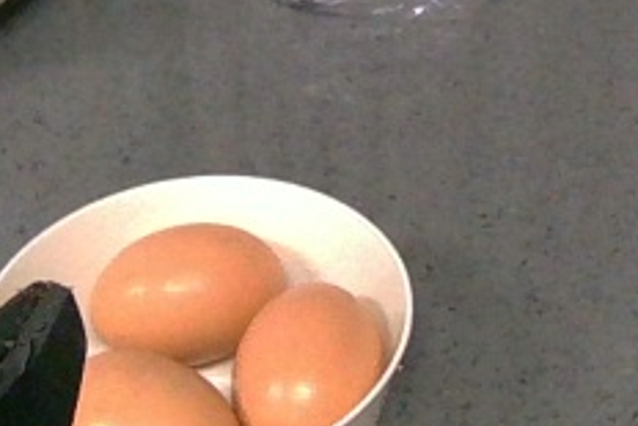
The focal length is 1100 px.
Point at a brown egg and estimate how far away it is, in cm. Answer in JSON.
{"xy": [185, 287], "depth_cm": 31.7}
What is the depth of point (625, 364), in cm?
34.7
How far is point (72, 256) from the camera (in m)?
0.327
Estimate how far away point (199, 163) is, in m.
0.440
